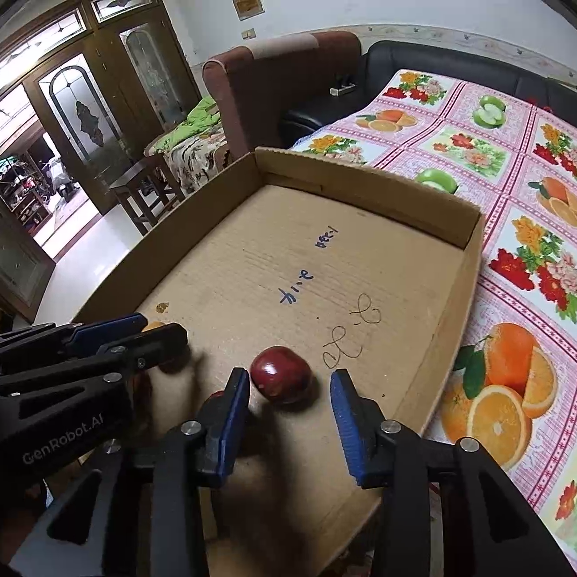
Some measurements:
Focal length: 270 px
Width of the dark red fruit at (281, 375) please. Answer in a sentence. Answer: To grasp the dark red fruit at (281, 375), the gripper must open about 1.1 inches.
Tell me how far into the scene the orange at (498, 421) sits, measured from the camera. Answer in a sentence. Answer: The z-distance from the camera to the orange at (498, 421) is 4.1 inches.
